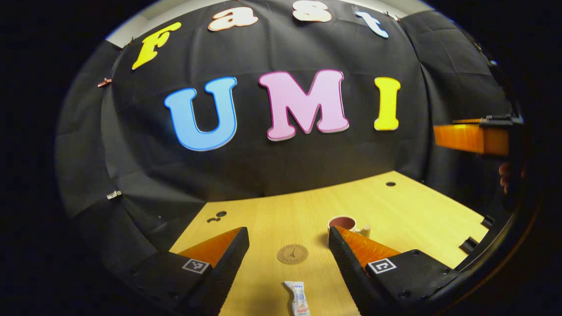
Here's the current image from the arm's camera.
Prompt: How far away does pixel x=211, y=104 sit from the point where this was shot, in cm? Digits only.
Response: 56.9

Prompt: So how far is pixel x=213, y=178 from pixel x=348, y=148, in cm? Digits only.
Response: 64.6

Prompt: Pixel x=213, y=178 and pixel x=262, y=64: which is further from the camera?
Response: pixel x=213, y=178

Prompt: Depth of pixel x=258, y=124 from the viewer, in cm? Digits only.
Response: 62.0

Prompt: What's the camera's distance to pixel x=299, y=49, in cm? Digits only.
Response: 51.9

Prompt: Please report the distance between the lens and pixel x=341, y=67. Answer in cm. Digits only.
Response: 55.0

